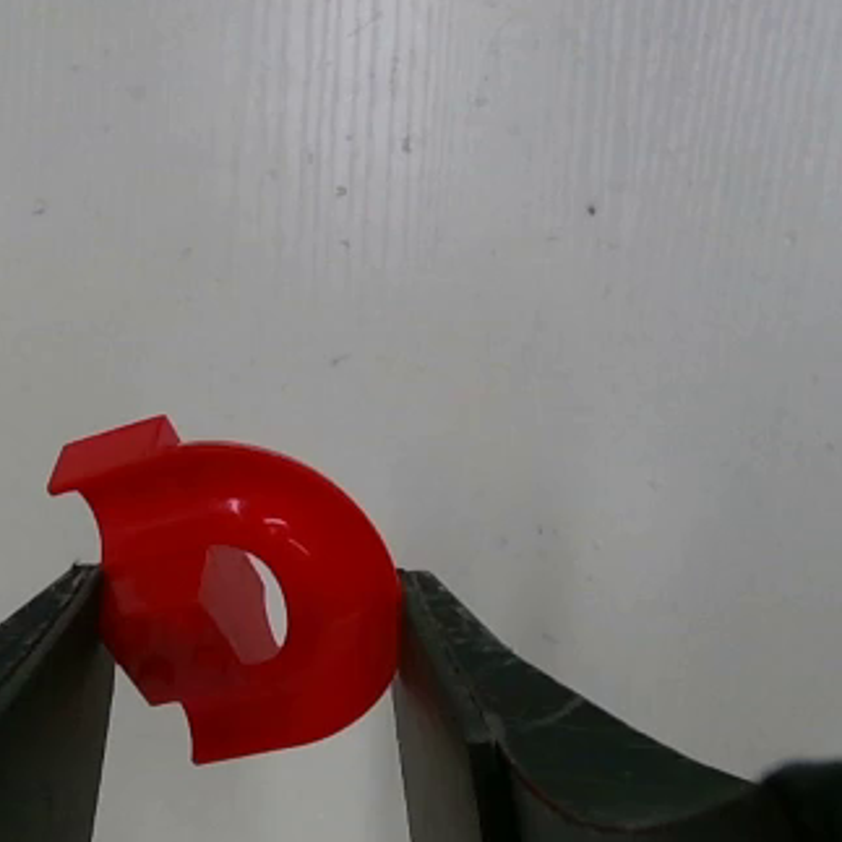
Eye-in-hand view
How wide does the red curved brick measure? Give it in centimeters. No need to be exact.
4 cm
